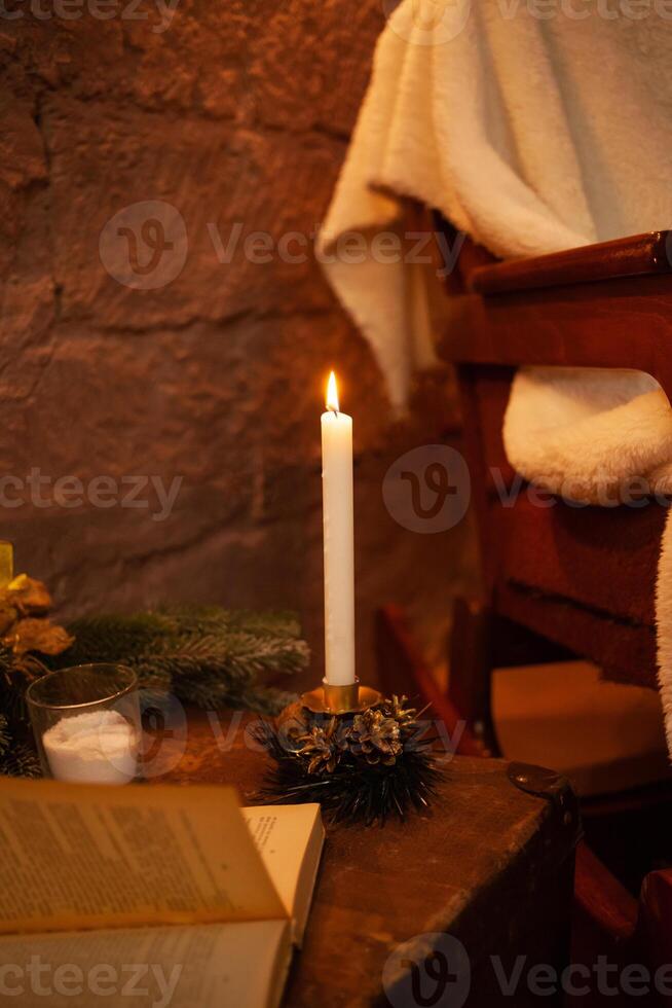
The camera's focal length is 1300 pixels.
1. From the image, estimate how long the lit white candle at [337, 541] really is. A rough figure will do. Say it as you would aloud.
Twenty-two centimetres.
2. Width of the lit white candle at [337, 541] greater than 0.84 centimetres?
Yes.
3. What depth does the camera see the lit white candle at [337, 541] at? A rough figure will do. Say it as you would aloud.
Ninety-three centimetres.
